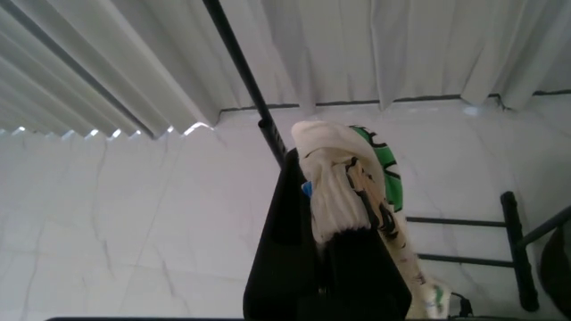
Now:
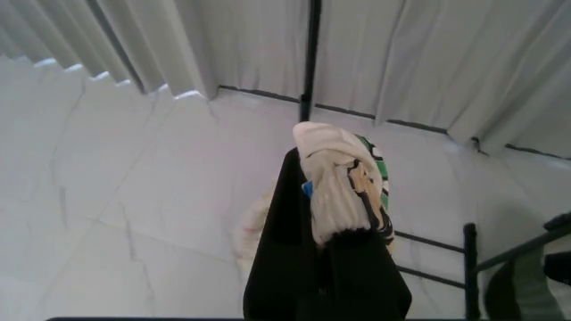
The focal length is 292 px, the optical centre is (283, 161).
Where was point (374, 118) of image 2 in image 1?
[378, 102]
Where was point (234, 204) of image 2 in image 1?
[254, 225]
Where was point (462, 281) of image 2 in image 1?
[509, 259]
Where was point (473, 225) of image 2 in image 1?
[511, 193]
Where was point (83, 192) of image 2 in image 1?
[121, 242]
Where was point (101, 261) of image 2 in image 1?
[147, 304]
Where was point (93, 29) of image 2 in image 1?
[94, 94]
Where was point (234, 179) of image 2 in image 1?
[250, 200]
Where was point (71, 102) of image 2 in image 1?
[97, 162]
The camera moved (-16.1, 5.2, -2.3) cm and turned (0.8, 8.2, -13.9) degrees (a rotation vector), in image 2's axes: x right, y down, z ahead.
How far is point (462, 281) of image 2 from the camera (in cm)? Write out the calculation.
Match in image 1: (509, 259)
Lens distortion: small
Corrected for the turn = (509, 259) rotated by (-0.8, -8.2, 13.9) degrees = (423, 298)
Parallax in x = 423 - 462 = -39 px
Pixels from centre = 423 - 283 = 140 px
Depth = (focal length * move right - pixels from centre * move ahead) / parallax = (292 * (-16.1) - 140 * (-2.3)) / (-39) = (-4701.2 - (-322)) / (-39) = -4379.2 / (-39) = 112.3 cm
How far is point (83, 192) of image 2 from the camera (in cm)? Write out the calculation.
Match in image 1: (121, 242)
Lens distortion: small
Corrected for the turn = (121, 242) rotated by (-0.8, -8.2, 13.9) degrees = (43, 204)
Parallax in x = 43 - 83 = -40 px
Pixels from centre = 43 - 283 = -240 px
Depth = (focal length * move right - pixels from centre * move ahead) / parallax = (292 * (-16.1) - (-240) * (-2.3)) / (-40) = (-4701.2 - 552) / (-40) = -5253.2 / (-40) = 131.3 cm
